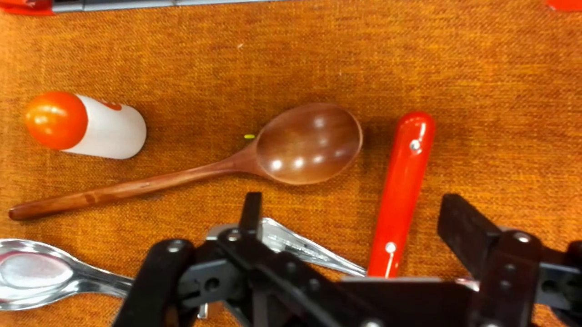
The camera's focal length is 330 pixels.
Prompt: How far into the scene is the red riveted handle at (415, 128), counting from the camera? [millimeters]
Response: Roughly 151 millimeters

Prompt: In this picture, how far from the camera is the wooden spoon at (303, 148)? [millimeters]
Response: Roughly 166 millimeters

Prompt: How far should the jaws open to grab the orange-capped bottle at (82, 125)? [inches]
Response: Roughly 1.1 inches

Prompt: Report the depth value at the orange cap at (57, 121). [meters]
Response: Roughly 0.149 meters

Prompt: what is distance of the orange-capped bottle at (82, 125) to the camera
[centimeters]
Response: Roughly 15.6 centimeters

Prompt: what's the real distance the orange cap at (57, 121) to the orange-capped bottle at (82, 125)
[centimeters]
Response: Roughly 1.0 centimeters

